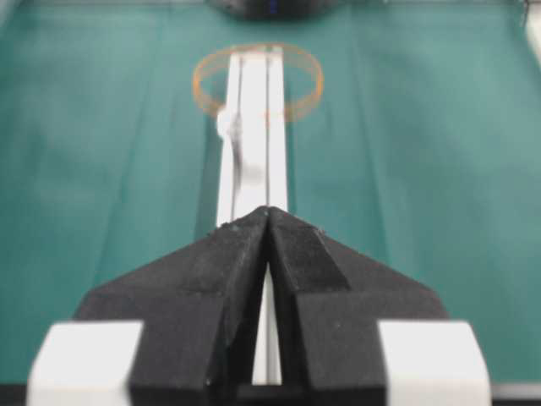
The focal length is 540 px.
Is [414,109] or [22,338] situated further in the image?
[414,109]

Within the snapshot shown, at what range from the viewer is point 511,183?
0.509 meters

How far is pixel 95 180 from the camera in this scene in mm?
514

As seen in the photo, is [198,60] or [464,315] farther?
[198,60]

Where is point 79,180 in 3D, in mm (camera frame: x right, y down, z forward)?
(-174, -18, 515)

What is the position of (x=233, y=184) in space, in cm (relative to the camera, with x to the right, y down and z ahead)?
(-2.5, -1.4, 50.0)

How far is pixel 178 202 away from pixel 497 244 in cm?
28.2

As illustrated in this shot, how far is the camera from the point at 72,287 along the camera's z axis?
43.3 centimetres

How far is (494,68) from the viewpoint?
632mm

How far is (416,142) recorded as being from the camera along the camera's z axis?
548 mm

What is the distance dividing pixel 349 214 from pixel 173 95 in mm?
251

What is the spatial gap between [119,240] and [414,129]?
1.044 ft

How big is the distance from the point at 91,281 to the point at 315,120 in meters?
0.283

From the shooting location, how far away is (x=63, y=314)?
16.35 inches

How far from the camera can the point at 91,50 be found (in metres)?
0.657

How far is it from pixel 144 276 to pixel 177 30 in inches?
26.18

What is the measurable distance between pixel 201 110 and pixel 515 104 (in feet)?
1.130

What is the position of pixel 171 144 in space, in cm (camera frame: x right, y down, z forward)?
(-9.1, -5.6, 54.8)

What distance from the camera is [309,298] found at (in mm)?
61

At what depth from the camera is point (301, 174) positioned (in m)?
0.517

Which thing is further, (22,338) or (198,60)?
(198,60)
